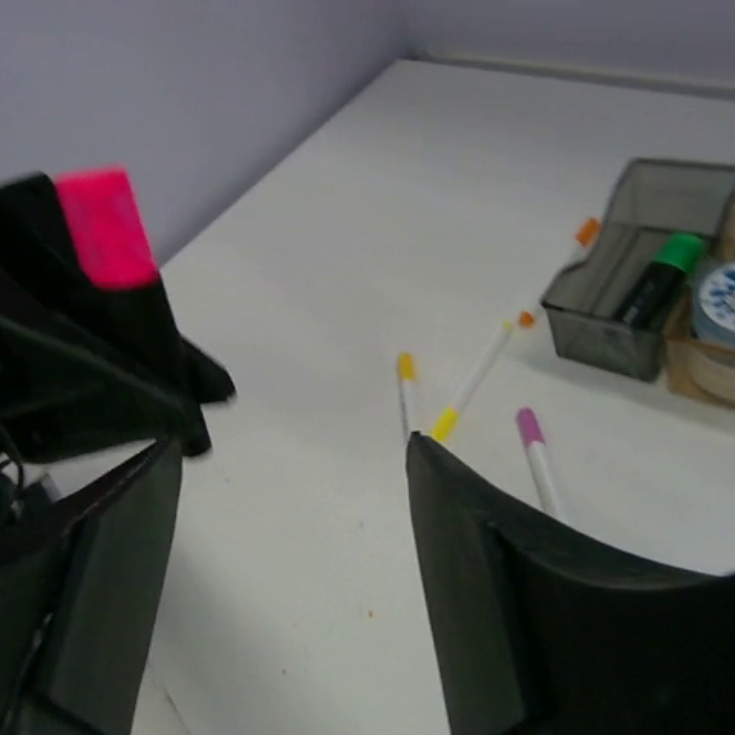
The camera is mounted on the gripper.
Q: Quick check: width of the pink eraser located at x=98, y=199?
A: Best guess: 2 cm.
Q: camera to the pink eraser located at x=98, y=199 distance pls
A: It's 18 cm away.
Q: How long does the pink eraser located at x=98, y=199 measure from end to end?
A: It's 4 cm long.
